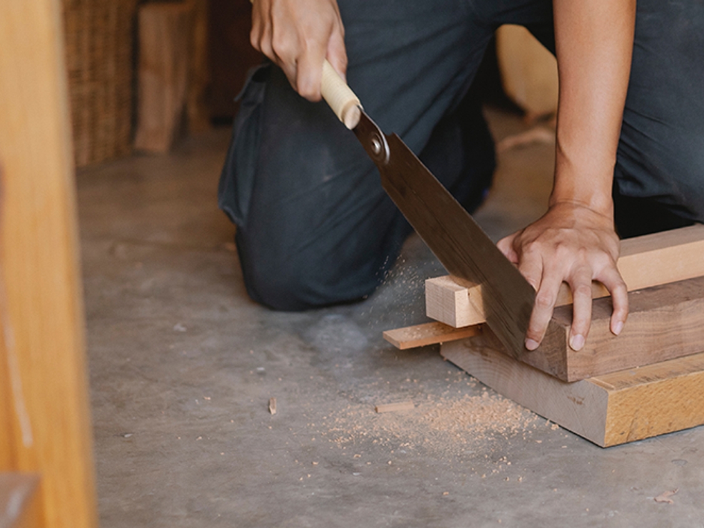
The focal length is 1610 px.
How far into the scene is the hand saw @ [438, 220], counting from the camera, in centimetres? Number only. 178.2
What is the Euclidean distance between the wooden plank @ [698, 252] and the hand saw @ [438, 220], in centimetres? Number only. 31.3
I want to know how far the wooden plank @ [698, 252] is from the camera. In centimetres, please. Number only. 186.7
